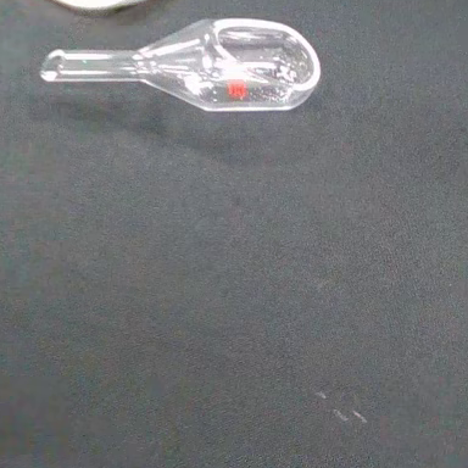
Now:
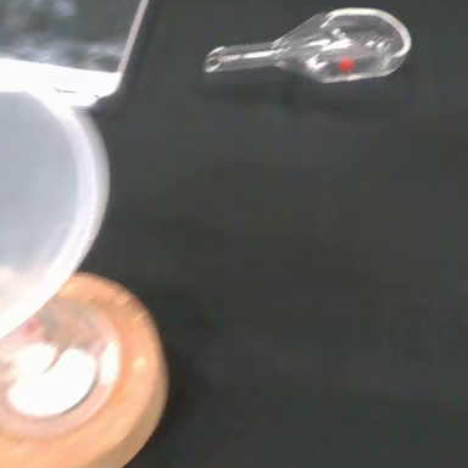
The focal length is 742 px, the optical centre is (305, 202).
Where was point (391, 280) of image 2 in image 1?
[253, 399]
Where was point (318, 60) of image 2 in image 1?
[199, 80]
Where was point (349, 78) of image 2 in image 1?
[238, 108]
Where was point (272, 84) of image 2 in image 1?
[134, 106]
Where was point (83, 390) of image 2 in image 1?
out of view
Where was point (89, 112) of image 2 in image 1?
out of view
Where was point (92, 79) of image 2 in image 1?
out of view
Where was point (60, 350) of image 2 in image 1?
out of view
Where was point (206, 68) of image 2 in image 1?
[44, 75]
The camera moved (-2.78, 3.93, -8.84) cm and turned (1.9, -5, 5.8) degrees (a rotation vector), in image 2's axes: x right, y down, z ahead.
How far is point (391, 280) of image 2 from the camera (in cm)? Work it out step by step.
Same point in image 1: (253, 399)
Lens distortion: small
With the camera's turn undone = (253, 399) rotated by (-1.9, 5, -5.8) degrees = (339, 426)
Parallax in y = 426 − 280 = 146 px
Pixels from centre = 426 − 202 = 224 px
Depth = (focal length × move down − pixels from centre × move ahead) ÷ parallax = (742 × 3.93 − 224 × (-8.84)) ÷ 146 = (2916.06 − (-1980.16)) ÷ 146 = 4896.22 ÷ 146 = 33.5 cm
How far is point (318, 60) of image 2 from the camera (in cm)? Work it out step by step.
Same point in image 1: (199, 80)
Lens distortion: small
With the camera's turn undone = (199, 80) rotated by (-1.9, 5, -5.8) degrees = (254, 114)
Parallax in x = 254 − 318 = -64 px
Pixels from centre = 254 − 305 = -51 px
Depth = (focal length × move right − pixels from centre × move ahead) ÷ parallax = (742 × (-2.78) − (-51) × (-8.84)) ÷ (-64) = (-2062.76 − 450.84) ÷ (-64) = -2513.6 ÷ (-64) = 39.3 cm
